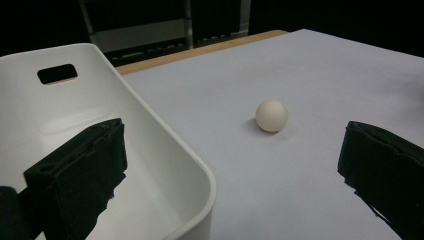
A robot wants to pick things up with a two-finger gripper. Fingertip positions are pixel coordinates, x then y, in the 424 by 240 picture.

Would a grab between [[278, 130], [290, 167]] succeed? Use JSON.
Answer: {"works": false, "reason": "finger_hits_object"}

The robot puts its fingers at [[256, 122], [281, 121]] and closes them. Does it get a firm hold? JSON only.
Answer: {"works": false, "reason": "too_narrow"}

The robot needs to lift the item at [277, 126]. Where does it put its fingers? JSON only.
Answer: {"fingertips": [[253, 111], [289, 139]]}

